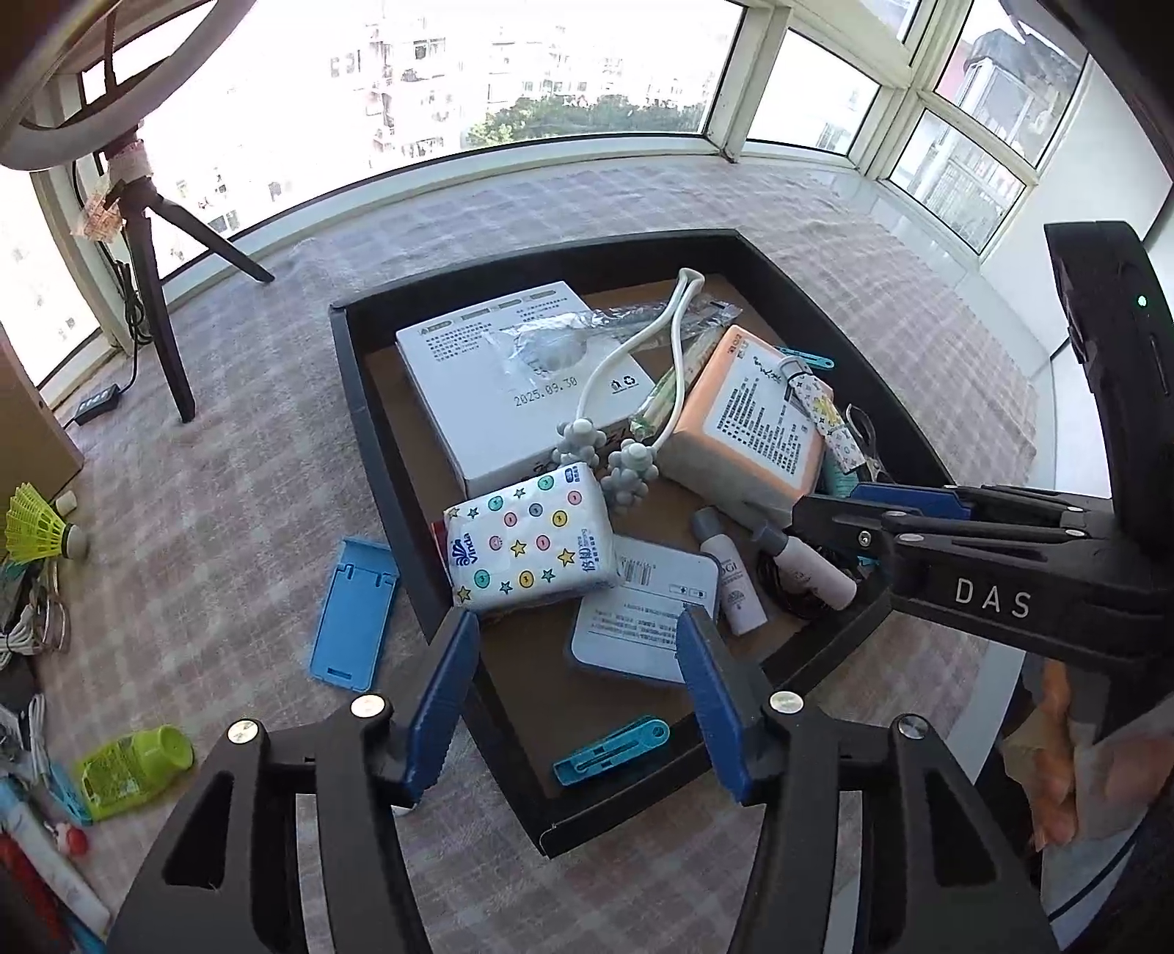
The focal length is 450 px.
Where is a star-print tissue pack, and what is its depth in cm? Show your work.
Pixel: (533, 540)
Edge pixels: (514, 484), (540, 597)
Apparent span = sqrt((540 - 514)^2 + (597 - 484)^2) = 116 px
Real span: about 5.1 cm
Distance from the camera = focal length * real span / apparent span = 450 * 5.1 / 116 = 19.8 cm
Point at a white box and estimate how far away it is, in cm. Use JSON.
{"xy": [485, 382], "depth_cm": 23.0}
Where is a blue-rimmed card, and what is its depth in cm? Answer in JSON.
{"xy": [646, 624], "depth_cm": 19.8}
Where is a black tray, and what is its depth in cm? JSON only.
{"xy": [367, 412], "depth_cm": 20.4}
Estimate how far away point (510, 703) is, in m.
0.196
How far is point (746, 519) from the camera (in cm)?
24.2
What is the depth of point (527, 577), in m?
0.182
